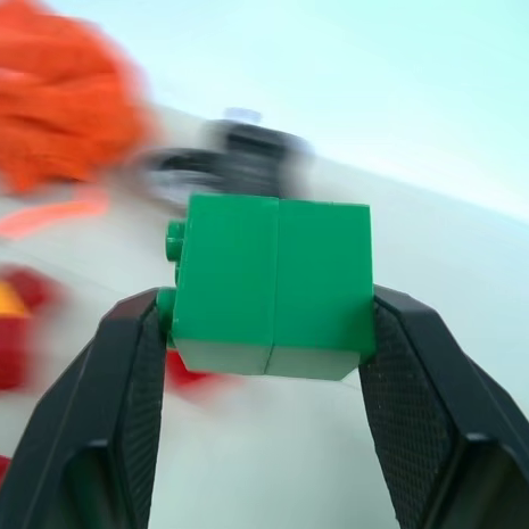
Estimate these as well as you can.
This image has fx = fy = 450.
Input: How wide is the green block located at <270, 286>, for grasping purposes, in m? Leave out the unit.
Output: 0.040
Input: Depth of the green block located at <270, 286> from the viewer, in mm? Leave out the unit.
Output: 91
